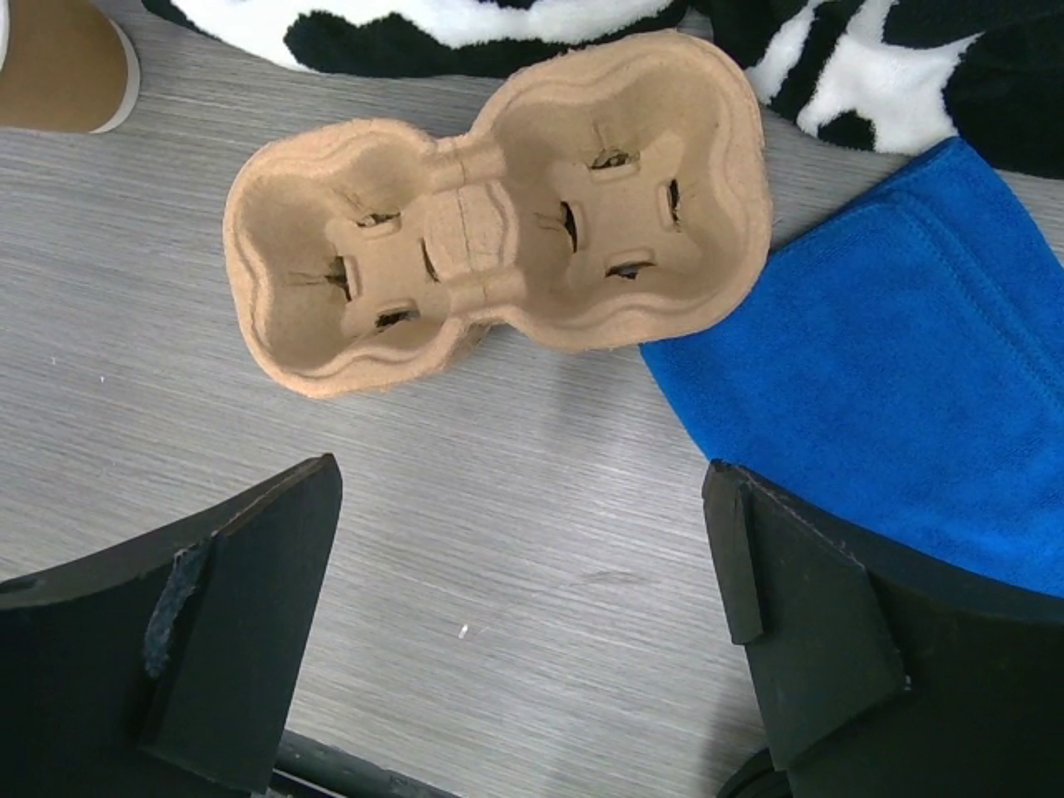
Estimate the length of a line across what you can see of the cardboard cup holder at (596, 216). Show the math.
Actual span ≈ 21.2 cm
Edges: (226, 260), (762, 167)
Apparent span = √((762 - 226)² + (260 - 167)²) = 544 px
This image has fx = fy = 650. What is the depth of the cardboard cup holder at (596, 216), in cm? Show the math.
Depth = focal length · actual span / apparent span = 650 · 21.2 / 544 = 25.3 cm
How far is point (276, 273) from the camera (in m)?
0.27
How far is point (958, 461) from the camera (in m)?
0.27
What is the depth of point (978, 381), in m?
0.26
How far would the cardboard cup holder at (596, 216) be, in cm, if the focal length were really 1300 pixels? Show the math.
Depth = focal length · actual span / apparent span = 1300 · 21.2 / 544 = 50.7 cm
